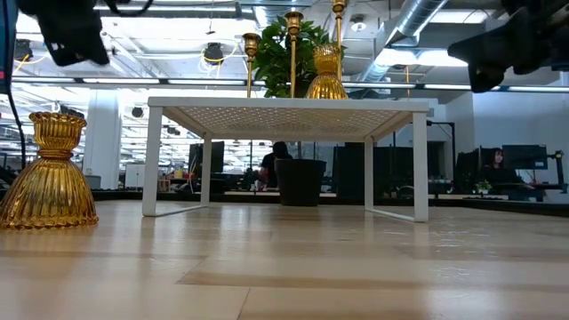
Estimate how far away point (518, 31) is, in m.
0.328
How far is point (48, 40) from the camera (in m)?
0.330
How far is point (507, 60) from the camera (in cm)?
33.5
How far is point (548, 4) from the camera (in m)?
0.325
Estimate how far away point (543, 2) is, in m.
0.332
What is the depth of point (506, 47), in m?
0.338
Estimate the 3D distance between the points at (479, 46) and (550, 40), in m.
0.069
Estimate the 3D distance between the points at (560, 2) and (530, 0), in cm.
3.0
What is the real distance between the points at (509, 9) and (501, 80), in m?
0.090
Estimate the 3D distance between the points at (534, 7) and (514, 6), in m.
0.028
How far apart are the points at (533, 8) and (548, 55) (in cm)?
6.6
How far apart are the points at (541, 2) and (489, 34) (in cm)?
6.7
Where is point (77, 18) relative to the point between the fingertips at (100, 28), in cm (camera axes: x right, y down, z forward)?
-1.8, -0.7, -0.7
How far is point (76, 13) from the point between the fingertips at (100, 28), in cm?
2.1
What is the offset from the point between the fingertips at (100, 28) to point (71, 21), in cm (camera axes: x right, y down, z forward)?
-2.8, -0.6, -0.1
